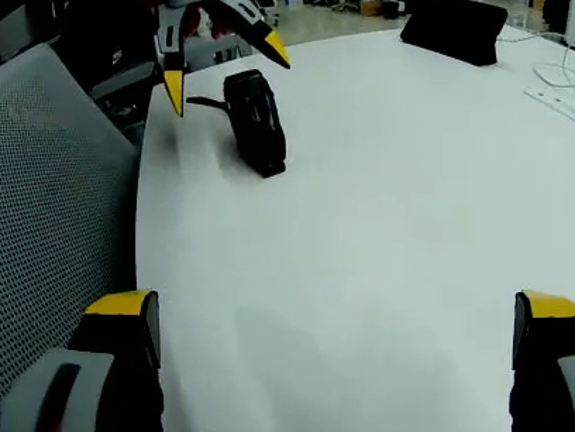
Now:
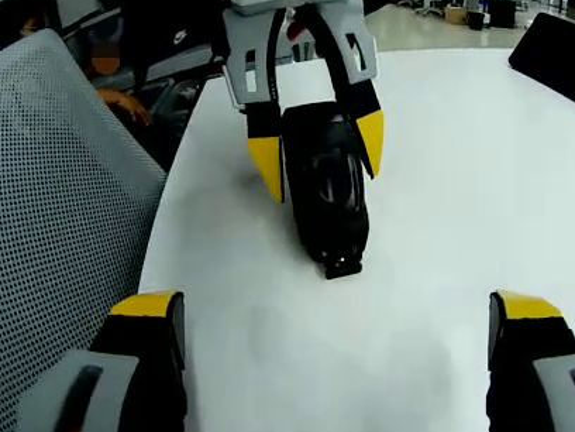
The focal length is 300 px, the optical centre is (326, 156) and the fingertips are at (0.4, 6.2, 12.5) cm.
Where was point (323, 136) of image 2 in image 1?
[249, 84]
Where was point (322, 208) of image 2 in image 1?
[253, 127]
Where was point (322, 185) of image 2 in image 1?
[251, 111]
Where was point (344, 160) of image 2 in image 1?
[263, 96]
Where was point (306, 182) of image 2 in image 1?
[242, 114]
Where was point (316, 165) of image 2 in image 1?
[247, 101]
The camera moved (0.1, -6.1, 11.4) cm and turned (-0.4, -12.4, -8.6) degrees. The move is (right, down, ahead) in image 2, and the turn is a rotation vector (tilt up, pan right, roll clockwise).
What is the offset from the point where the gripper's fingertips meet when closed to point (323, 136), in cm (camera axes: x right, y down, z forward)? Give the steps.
Same point in image 1: (249, 84)
Lens distortion: too large to triangulate
Depth by eye ≈ 16.9 cm
Right of the camera = (x - centre x) · depth / focal length = (323 - 326) · 16.9 / 300 = -0.2 cm
Down from the camera = (y - centre y) · depth / focal length = (136 - 156) · 16.9 / 300 = -1.1 cm
Offset = (right, down, depth) - fingertips = (-0.2, -1.1, 16.9) - (0.4, 6.2, 12.5) = (-0.6, -7.3, 4.4) cm
Between the fingers? no
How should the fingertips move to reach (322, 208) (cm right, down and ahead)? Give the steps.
Same point in image 1: (253, 127)
Lens distortion: small
Without the rotation = (253, 127) rotated by (0.4, 12.4, 8.6) degrees = (324, 120)
Parallax in y = 120 - 208 = -88 px
Pixels from centre = 120 - 156 = -36 px
Depth = (focal length · move down - pixels from centre · move ahead) / parallax = (300 · (-6.1) - (-36) · 11.4) / (-88) = (-1830 - (-410.4)) / (-88) = -1419.6 / (-88) = 16.1 cm
Right of the camera = (x - centre x) · depth / focal length = (322 - 326) · 16.1 / 300 = -0.2 cm
Down from the camera = (y - centre y) · depth / focal length = (208 - 156) · 16.1 / 300 = 2.8 cm
Offset = (right, down, depth) - fingertips = (-0.2, 2.8, 16.1) - (0.4, 6.2, 12.5) = (-0.6, -3.4, 3.6) cm
Between the fingers? no
